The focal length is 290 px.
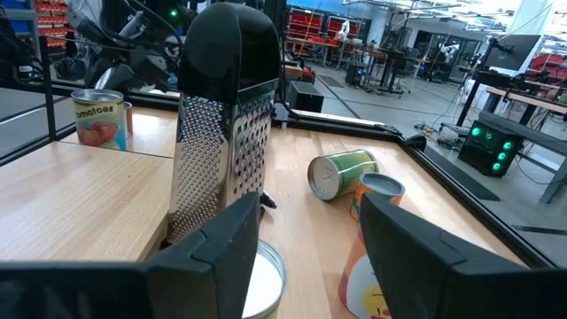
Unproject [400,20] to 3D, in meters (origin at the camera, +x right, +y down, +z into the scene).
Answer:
(1.923, -2.269, 4.665)

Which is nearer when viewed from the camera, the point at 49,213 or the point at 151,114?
the point at 49,213

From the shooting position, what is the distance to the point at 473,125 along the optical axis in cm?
349.1

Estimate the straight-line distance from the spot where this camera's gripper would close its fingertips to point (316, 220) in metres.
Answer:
0.298

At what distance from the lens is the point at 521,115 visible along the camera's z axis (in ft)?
12.407

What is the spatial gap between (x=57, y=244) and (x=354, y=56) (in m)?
5.194

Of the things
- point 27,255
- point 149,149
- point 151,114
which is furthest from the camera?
point 151,114

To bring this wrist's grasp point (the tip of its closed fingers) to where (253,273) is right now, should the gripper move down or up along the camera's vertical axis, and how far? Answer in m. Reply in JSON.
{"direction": "down", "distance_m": 0.050}

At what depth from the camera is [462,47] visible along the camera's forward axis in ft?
15.081

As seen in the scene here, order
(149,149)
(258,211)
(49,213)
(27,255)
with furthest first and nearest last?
(149,149), (49,213), (27,255), (258,211)

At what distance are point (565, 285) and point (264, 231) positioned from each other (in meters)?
0.335

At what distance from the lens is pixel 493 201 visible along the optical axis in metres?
2.773

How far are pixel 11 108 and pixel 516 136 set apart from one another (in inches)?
161.21

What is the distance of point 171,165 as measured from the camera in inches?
14.78

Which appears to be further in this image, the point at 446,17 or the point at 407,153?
the point at 446,17

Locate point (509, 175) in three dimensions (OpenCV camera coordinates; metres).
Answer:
(2.776, 0.212, 3.458)

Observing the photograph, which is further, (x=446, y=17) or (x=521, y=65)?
(x=446, y=17)

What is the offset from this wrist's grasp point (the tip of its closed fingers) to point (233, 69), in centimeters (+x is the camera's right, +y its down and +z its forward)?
(-4.9, -8.8, 11.3)

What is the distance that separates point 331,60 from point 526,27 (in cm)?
268.6

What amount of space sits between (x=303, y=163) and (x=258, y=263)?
39.7cm

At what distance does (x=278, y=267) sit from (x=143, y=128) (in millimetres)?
521

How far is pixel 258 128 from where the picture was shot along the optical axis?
0.302 meters

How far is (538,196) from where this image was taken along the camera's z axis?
10.004 feet

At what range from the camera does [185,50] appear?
226 mm

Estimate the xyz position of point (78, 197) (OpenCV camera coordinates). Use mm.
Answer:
(-205, 39, 283)

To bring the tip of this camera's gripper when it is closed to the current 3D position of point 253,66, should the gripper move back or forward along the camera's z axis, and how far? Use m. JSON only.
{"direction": "forward", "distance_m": 0.138}

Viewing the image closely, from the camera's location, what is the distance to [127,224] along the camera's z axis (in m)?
0.261
